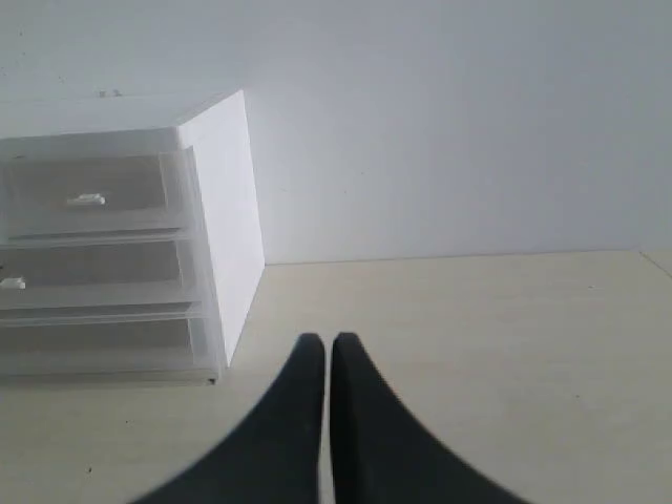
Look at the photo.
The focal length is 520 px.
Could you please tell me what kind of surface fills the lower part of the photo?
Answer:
A plain, pale beige surface.
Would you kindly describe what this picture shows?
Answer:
A white cabinet with grey drawer fronts stands at the left on a pale surface in front of a plain light wall, with two dark gripper fingers at the bottom centre.
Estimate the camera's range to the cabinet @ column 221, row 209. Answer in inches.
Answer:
About 19.4 inches.
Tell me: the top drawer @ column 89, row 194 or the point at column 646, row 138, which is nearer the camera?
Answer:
Closer: the top drawer @ column 89, row 194
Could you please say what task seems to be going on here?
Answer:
No clear task is visible, as the gripper is holding nothing and isn't touching the drawers.
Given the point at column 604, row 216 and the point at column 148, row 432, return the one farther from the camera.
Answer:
It would be the point at column 604, row 216.
